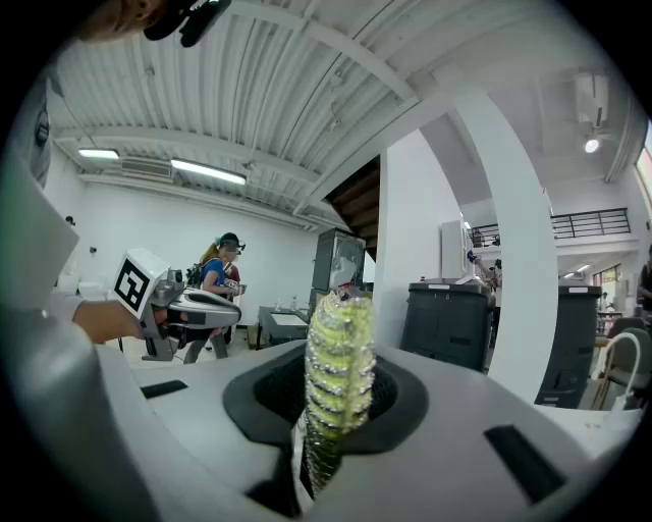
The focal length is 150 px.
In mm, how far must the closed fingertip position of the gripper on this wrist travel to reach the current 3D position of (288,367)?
37

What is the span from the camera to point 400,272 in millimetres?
1309

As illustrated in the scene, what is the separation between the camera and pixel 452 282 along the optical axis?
78.6cm

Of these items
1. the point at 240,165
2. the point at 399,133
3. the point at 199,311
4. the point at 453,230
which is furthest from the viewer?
the point at 240,165

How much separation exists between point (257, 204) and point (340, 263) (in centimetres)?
248.9

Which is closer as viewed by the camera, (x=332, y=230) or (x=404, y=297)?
(x=404, y=297)

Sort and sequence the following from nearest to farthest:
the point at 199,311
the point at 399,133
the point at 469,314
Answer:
the point at 199,311
the point at 469,314
the point at 399,133

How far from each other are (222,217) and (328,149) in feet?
8.971

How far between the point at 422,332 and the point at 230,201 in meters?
3.773

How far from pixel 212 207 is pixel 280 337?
3507 mm

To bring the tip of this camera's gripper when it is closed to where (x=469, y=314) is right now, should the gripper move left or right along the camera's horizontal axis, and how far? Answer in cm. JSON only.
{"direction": "right", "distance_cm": 81.5}

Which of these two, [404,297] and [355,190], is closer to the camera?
[404,297]

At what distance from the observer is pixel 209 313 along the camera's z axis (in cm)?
17.4

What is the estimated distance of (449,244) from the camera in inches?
69.31

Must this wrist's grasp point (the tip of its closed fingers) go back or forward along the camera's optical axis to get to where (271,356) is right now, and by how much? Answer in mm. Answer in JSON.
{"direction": "back", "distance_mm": 30}

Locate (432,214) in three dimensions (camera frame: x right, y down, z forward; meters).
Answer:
(1.391, -0.656, 1.829)

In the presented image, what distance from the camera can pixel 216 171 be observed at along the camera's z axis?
5.723 feet

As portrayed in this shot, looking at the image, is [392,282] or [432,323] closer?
[432,323]

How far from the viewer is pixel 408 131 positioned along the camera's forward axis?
1.112 meters

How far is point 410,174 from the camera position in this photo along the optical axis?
159.4 centimetres

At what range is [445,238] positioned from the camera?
1821 millimetres

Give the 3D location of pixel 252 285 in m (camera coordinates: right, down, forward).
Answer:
(-1.748, 0.520, 3.238)

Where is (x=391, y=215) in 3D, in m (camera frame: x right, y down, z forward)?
(0.550, -0.421, 1.295)

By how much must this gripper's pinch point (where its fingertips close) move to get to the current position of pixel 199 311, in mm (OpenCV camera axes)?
(-167, 12, 58)

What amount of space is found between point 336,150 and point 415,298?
79.17 inches

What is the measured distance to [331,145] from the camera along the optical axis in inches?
68.60

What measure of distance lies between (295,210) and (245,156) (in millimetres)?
1483
